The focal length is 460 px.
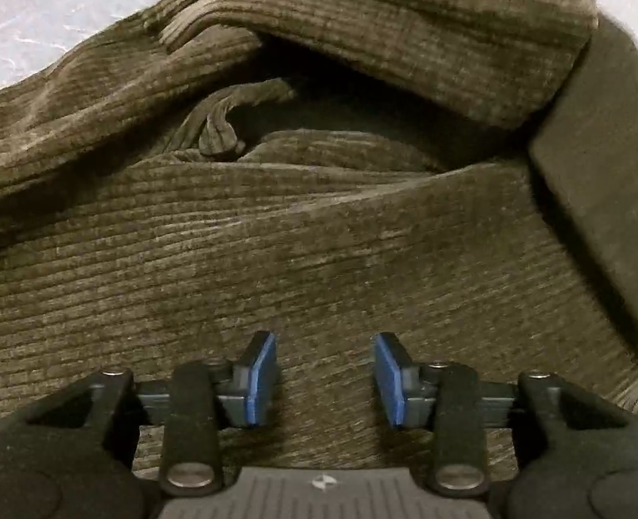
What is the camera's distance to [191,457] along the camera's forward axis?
0.07 m

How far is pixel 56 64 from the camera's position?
0.29m

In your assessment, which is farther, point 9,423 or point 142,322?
point 142,322

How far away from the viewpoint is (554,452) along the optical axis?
0.06 metres

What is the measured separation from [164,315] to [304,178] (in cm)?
9.4

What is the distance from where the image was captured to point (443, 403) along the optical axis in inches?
3.38

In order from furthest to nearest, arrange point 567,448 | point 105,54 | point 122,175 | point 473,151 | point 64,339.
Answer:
1. point 105,54
2. point 473,151
3. point 122,175
4. point 64,339
5. point 567,448

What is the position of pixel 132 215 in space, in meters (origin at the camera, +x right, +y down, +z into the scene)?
(-0.087, -0.020, 0.200)

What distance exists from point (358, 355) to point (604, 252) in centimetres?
13.9

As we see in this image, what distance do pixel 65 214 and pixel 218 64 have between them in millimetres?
114

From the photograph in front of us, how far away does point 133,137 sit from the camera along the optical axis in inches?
8.27

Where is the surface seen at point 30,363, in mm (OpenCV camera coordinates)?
(-123, 46, 165)

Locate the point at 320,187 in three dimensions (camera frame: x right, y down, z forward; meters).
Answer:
(0.001, -0.035, 0.225)

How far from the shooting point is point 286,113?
256 mm

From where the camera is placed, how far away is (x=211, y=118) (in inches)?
9.00

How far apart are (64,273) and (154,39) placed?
8.50 inches

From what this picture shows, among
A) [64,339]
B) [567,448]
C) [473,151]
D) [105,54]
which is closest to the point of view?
[567,448]

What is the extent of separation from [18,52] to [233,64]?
0.864 ft

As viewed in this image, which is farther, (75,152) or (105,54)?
(105,54)

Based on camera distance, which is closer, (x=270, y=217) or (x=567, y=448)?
(x=567, y=448)

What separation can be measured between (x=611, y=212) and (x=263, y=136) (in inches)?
7.75

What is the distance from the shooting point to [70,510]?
5.0cm

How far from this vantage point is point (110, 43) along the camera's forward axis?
11.93 inches
